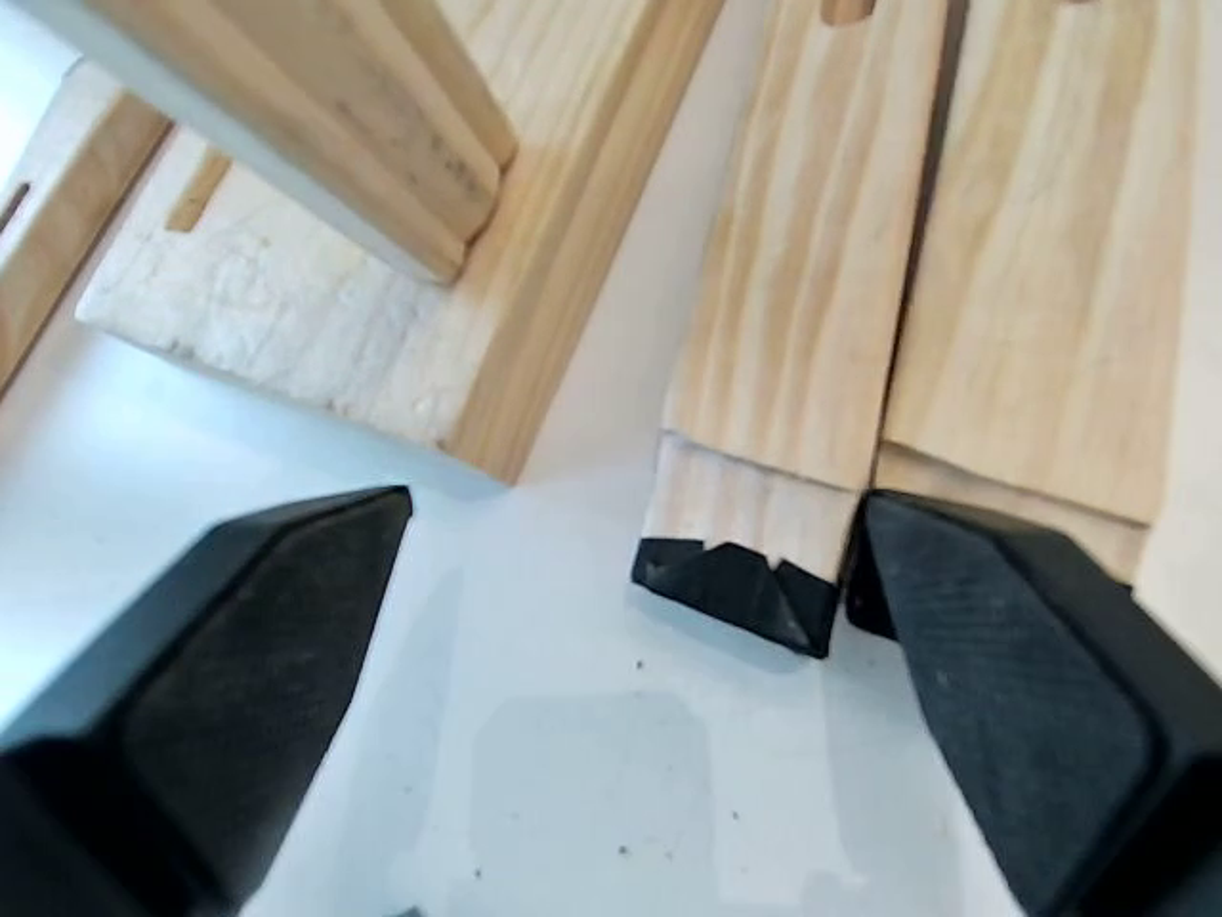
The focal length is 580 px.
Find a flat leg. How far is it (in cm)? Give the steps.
Location: (783, 442)
Opposite edges: (697, 295), (894, 331)
Span in the image = sqrt((894 - 697)^2 + (331 - 295)^2) = 200 px
True span: about 3.6 cm
Depth = focal length * true span / span in the image = 580 * 3.6 / 200 = 10.4 cm
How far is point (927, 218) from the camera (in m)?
0.108
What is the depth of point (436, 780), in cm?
11.7
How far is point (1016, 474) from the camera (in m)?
0.092
